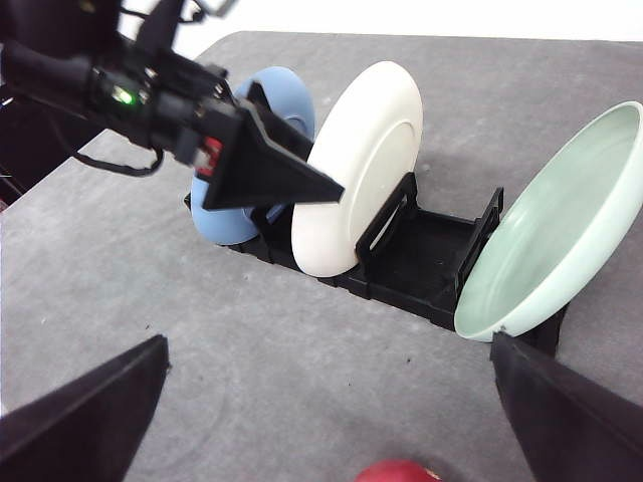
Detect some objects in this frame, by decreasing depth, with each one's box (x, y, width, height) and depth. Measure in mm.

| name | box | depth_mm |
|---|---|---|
| blue plate | [191, 66, 123, 179] | 449 |
| white plate | [455, 101, 188, 240] | 358 |
| white plate | [291, 61, 132, 216] | 344 |

